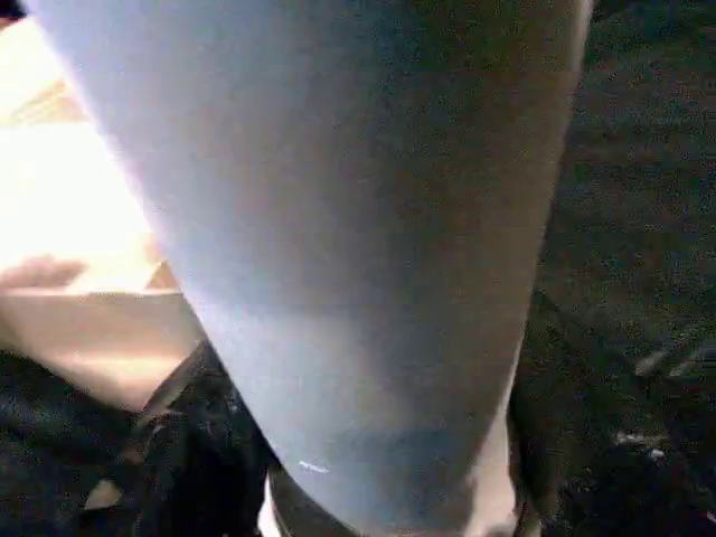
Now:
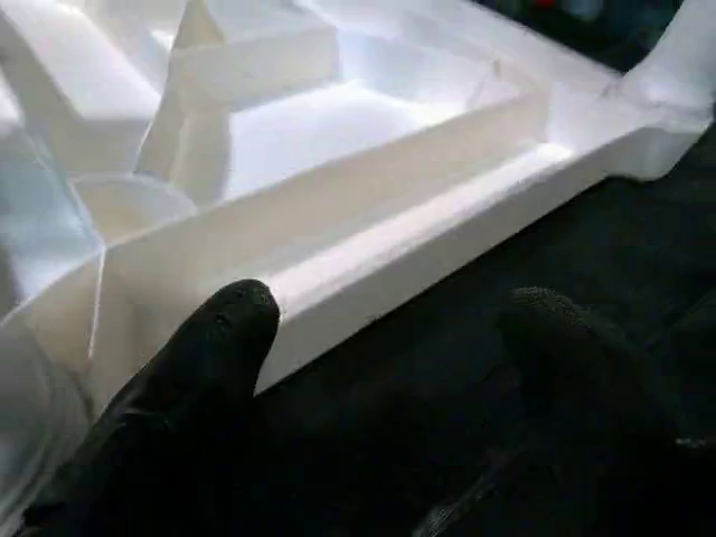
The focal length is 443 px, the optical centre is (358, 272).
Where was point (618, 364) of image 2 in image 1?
on the gripper
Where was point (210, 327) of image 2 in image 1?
on the gripper
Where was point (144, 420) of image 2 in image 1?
on the gripper
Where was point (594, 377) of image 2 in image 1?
on the gripper
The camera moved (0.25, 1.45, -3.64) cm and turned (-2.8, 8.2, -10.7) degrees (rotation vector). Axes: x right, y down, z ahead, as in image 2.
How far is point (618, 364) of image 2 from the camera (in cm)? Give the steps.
Match in image 1: it moves with the camera, so can't triangulate
Estimated depth ≈ 6.8 cm
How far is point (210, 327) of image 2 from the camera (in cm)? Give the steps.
Match in image 1: it moves with the camera, so can't triangulate
Estimated depth ≈ 8.2 cm
